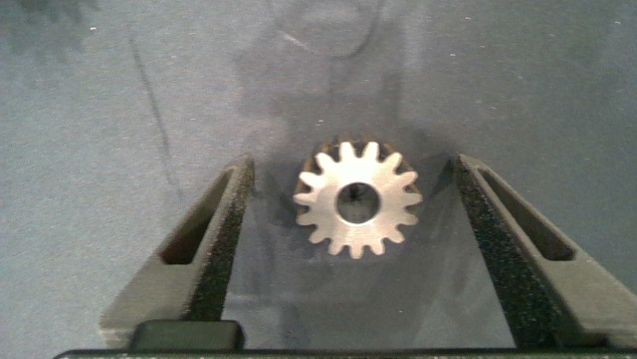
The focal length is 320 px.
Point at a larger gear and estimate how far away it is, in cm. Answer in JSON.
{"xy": [363, 171], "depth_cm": 10.5}
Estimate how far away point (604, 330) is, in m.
0.06
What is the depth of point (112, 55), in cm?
11.8
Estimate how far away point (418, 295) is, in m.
0.15
